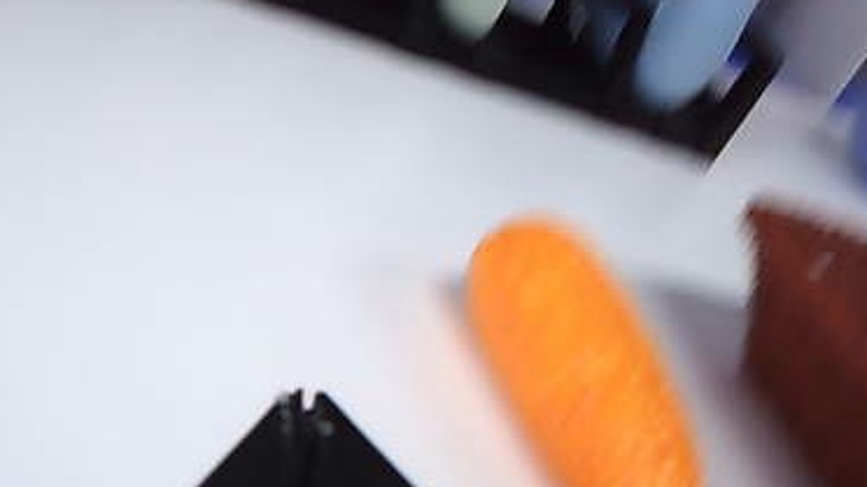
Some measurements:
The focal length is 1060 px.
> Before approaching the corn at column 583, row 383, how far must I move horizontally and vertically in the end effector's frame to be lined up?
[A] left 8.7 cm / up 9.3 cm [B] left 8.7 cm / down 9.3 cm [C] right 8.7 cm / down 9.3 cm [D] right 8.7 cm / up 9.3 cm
C
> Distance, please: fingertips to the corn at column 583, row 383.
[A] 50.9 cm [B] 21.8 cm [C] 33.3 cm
B
